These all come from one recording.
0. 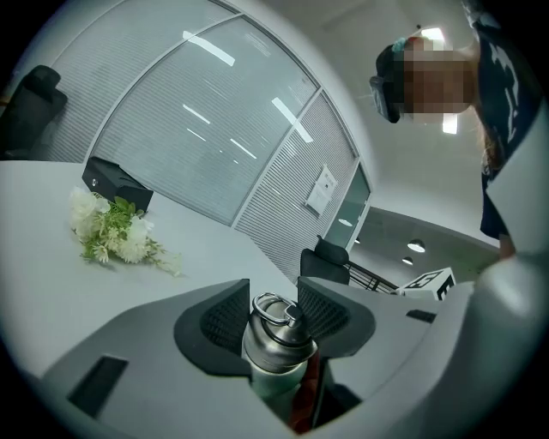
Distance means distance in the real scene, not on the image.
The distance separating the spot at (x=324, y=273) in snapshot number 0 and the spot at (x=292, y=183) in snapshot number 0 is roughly 29.5 in.
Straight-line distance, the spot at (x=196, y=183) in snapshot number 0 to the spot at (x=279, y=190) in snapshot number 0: 23.9 in.
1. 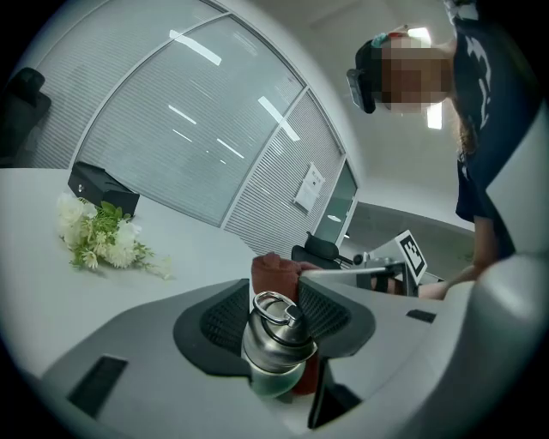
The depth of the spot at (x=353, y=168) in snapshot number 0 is 60.3 in.
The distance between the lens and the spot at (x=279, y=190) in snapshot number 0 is 40.8 in.
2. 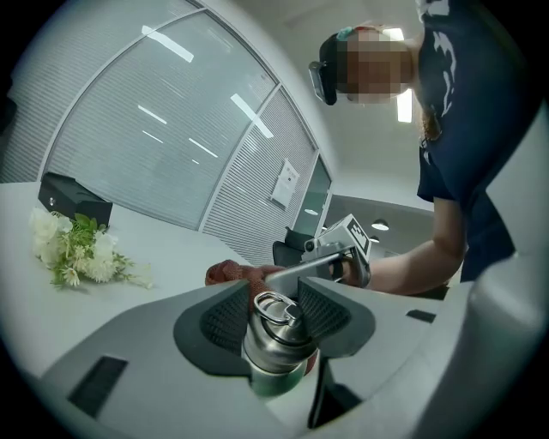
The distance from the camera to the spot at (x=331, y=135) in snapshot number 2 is 79.8 in.
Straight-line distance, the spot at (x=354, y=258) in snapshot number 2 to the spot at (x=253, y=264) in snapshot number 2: 48.5 in.
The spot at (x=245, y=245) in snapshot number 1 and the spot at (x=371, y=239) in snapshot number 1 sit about 154.5 in from each other.
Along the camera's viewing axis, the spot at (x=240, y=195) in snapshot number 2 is 39.8 in out.
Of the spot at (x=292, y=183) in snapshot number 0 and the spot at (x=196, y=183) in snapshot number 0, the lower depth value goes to the spot at (x=196, y=183) in snapshot number 0.
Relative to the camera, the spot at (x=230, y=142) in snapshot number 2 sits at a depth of 33.2 in.
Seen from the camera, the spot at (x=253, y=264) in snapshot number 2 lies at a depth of 49.9 in.
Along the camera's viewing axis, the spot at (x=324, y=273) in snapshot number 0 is 31.2 in out.
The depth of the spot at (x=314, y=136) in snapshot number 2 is 61.8 in.
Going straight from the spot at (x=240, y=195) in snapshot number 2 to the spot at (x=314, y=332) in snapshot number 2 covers 40.1 in.
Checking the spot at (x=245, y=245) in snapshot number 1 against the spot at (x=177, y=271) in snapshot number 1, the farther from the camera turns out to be the spot at (x=245, y=245) in snapshot number 1.
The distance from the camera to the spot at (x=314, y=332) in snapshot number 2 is 2.7 in.
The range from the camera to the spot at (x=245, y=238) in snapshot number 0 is 32.3 in.
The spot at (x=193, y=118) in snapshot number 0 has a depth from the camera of 22.9 in.
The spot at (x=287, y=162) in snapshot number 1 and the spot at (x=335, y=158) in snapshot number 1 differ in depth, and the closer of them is the spot at (x=287, y=162) in snapshot number 1.
